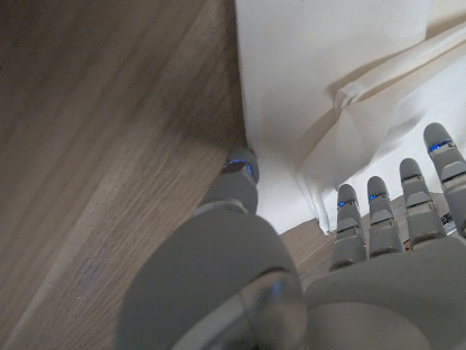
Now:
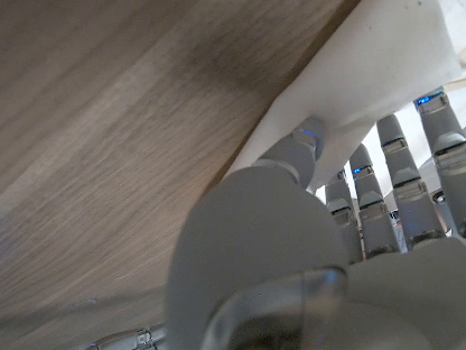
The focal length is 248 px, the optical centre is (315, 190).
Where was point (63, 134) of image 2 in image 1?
[124, 142]
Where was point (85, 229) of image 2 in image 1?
[153, 251]
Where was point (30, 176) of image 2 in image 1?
[102, 194]
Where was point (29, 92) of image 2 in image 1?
[92, 97]
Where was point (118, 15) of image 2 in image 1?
out of view
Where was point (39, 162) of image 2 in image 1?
[108, 177]
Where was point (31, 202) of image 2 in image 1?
[106, 223]
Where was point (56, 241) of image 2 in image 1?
[130, 267]
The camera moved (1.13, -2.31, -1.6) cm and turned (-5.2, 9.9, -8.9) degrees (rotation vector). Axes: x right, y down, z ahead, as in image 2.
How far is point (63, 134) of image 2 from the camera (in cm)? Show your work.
In image 1: (124, 142)
Lens distortion: small
Corrected for the turn = (124, 142) rotated by (5.2, -9.9, 8.9) degrees = (51, 69)
Disparity in y = 69 − 134 = -65 px
Pixels from centre = 69 − 190 = -121 px
Depth = (focal length × move down − pixels from centre × move ahead) ÷ disparity = (248 × (-2.31) − (-121) × (-1.6)) ÷ (-65) = (-572.88 − 193.6) ÷ (-65) = -766.48 ÷ (-65) = 11.8 cm
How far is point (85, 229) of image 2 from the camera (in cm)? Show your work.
In image 1: (153, 251)
Lens distortion: small, but non-square pixels can throw off triangulation
Depth by eye ≈ 19.7 cm
